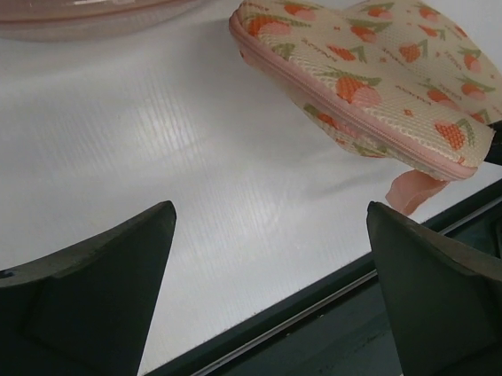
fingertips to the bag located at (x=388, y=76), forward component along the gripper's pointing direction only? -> ~0.088 meters.
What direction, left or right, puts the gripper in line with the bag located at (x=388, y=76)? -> Right.
